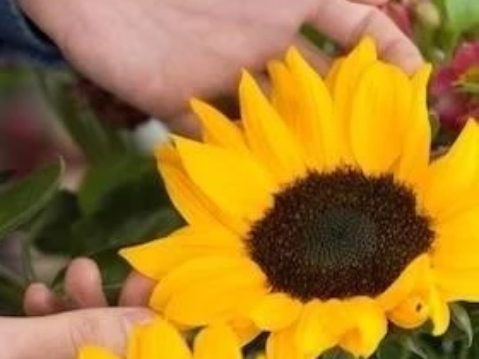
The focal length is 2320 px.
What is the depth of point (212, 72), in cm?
106.2
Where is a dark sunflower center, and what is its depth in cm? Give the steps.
Location: (339, 235)
Endpoints: (250, 253), (426, 219)
Span in the image = sqrt((426 - 250)**2 + (253 - 219)**2) = 179 px
Physical span ~ 7.0 cm
Depth = focal length * physical span / span in the image = 2320 * 7.0 / 179 = 90.7 cm
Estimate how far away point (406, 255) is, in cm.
88.6
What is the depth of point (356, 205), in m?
0.91
